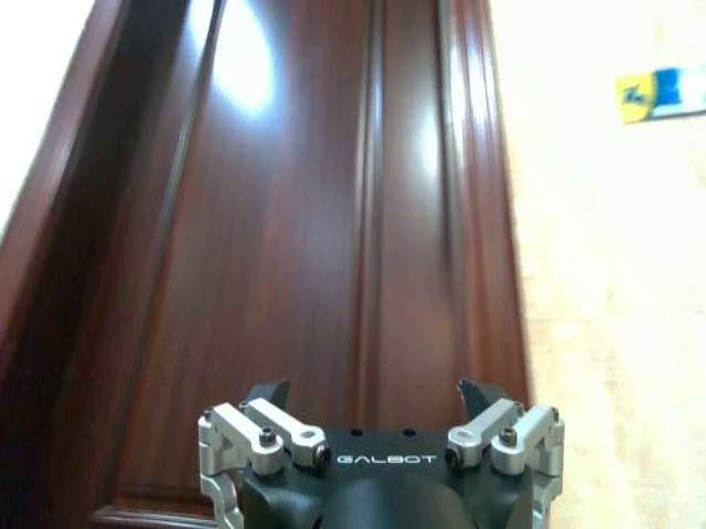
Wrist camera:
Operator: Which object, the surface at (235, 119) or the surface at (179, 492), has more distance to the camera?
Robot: the surface at (235, 119)
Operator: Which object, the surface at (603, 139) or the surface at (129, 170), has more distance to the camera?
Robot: the surface at (129, 170)
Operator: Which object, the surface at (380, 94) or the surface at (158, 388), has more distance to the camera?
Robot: the surface at (380, 94)
